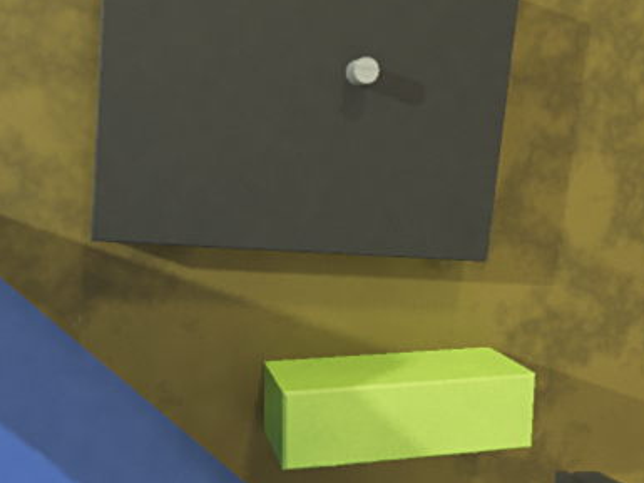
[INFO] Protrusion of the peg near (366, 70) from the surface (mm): 7
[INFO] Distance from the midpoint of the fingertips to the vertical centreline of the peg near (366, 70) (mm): 88
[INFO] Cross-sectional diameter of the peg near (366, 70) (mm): 7
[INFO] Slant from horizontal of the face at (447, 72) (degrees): 0
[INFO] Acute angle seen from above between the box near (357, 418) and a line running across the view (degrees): 0
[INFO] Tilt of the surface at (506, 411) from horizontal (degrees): 0
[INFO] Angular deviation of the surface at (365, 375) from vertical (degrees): 0
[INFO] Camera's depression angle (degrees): 72
